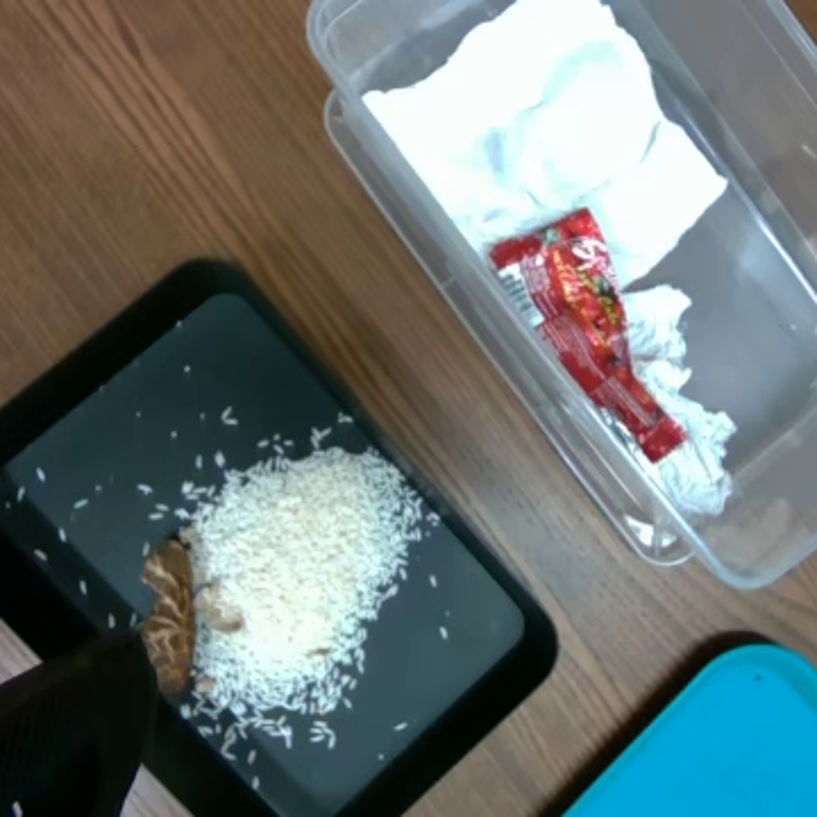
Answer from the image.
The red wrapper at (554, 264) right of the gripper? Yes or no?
yes
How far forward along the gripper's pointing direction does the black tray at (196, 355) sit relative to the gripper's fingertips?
286 mm
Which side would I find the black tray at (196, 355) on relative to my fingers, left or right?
left
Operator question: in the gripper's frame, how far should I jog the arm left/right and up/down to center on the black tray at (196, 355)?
164 mm left / 70 mm down
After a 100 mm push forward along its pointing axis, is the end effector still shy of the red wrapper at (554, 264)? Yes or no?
yes
